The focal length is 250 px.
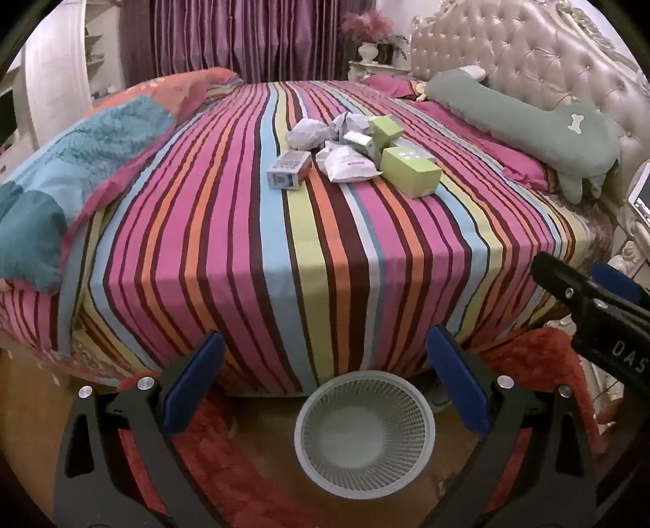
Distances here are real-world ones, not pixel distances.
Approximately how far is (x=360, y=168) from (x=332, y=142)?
0.115m

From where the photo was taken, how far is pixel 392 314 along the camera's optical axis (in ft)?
1.049

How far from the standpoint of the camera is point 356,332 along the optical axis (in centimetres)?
33.2

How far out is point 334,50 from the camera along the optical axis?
6.503 ft

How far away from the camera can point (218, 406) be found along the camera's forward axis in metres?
0.387

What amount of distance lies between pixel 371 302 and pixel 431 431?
29.0 centimetres

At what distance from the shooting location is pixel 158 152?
47.0 cm

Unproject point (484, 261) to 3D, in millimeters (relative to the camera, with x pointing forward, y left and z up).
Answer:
(299, -224, 4)

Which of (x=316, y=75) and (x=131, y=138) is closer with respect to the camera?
(x=131, y=138)

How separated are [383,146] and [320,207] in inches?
8.52

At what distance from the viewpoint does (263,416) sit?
21.55 inches

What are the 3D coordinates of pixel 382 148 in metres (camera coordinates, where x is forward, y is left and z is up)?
(0.430, -0.110, 0.219)

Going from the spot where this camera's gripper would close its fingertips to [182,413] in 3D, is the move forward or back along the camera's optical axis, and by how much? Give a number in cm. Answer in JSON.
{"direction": "back", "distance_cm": 6.8}

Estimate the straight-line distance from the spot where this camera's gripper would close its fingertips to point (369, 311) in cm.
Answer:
18.8

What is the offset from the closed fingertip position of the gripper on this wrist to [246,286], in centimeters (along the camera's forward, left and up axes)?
(13.2, 8.5, 1.1)

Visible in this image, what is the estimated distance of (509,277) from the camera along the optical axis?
326 millimetres

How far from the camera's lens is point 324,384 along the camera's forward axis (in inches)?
17.16

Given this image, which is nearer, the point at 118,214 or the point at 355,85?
the point at 118,214

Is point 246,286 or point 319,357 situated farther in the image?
point 319,357

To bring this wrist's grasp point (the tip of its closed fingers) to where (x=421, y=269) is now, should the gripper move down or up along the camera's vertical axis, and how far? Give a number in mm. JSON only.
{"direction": "up", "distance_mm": 28}

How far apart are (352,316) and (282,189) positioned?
20.1 cm

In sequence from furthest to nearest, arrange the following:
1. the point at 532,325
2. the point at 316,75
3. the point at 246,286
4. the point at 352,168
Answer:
the point at 316,75
the point at 532,325
the point at 352,168
the point at 246,286

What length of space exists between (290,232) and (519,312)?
1.642 feet

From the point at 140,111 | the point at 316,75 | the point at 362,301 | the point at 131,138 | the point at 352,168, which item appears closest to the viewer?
the point at 362,301

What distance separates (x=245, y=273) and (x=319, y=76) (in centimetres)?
288.9

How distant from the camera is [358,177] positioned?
0.346 m

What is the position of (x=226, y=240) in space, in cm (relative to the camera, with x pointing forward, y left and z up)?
(28.0, 11.7, 2.8)
